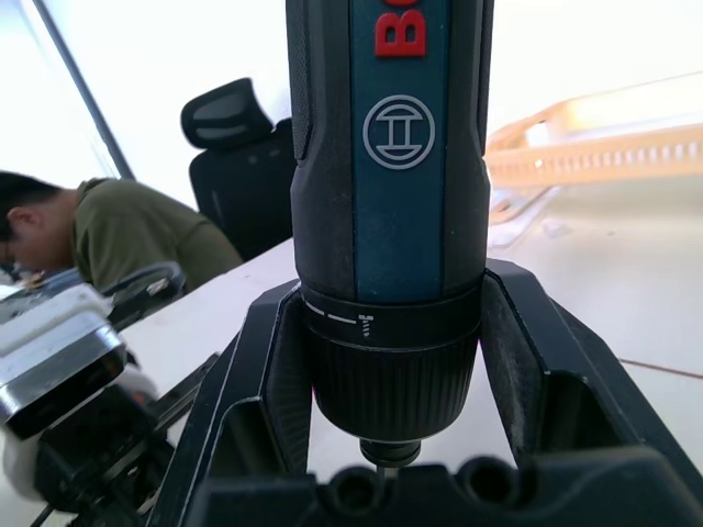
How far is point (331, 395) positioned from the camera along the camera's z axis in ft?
0.285

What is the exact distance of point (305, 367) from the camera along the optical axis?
8.6 centimetres

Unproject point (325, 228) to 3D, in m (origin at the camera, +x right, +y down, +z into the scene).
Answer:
(-0.004, -0.006, 0.074)

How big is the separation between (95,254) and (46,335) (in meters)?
0.886

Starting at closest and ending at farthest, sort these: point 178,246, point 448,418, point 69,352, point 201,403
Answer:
point 201,403
point 448,418
point 69,352
point 178,246

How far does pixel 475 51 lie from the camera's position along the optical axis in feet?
0.219

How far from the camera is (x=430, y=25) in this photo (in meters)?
0.064

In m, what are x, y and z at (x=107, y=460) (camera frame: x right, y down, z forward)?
(-0.088, 0.072, 0.156)

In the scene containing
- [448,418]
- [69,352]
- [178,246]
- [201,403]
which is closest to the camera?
[201,403]

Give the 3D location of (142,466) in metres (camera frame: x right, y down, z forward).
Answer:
(-0.080, 0.078, 0.166)

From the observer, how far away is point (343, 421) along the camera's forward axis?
8.8cm

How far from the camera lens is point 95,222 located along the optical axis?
89.1cm

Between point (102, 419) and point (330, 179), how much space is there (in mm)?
141

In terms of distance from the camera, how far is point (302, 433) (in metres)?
0.078

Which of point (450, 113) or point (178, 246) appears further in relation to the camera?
point (178, 246)

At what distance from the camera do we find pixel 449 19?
6.4cm

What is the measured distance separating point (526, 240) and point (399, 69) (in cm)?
46.8

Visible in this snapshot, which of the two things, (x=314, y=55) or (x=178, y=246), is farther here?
(x=178, y=246)

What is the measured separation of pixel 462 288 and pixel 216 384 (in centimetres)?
4.4

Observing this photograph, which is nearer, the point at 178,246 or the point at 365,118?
the point at 365,118

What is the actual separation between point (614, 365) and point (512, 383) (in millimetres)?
15

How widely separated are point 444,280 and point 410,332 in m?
0.011

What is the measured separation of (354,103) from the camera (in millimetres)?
66
